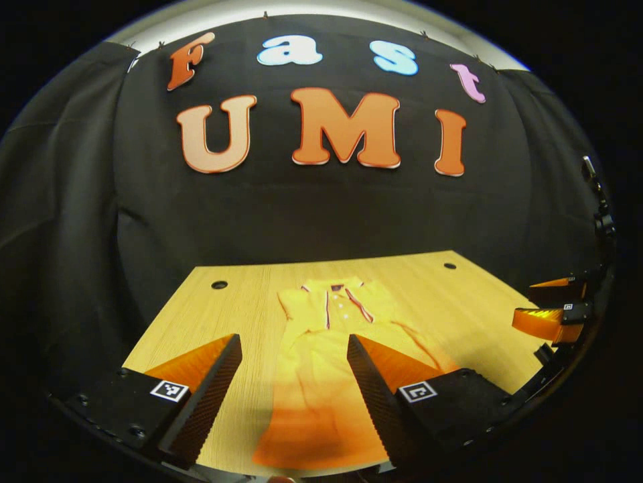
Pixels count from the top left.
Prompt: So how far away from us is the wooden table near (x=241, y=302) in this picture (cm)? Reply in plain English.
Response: Its depth is about 55.9 centimetres.

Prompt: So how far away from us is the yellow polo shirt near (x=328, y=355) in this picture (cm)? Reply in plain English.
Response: Its depth is about 36.5 centimetres.

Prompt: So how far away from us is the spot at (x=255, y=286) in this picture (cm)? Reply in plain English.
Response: Its depth is about 65.2 centimetres.

